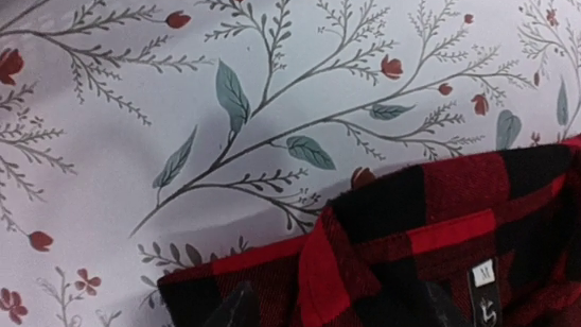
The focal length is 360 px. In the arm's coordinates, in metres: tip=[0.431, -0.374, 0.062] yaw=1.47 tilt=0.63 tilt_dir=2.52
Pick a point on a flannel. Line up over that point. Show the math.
Flannel: pixel (337, 289)
Where the gripper would land: (319, 279)
Offset right in the picture ≈ 0.004 m
Offset up in the picture ≈ -0.004 m
Picture right, in the arm's axes = (cos(yaw), sin(yaw)) = (cos(1.47), sin(1.47)) = (0.101, 0.995)
Picture up, in the arm's axes = (-sin(yaw), cos(yaw)) = (-0.995, 0.101)
Move = offset right × picture right + offset up × picture up = 0.004 × (0.101, 0.995) + (-0.004) × (-0.995, 0.101) = (0.004, 0.004) m
New position = tip + move = (0.431, -0.374) + (0.004, 0.004) = (0.435, -0.370) m
Distance to move = √(0.004² + 0.004²) = 0.006 m
Lined up before the move (within 0.02 m)? 0.006 < 0.02, so yes
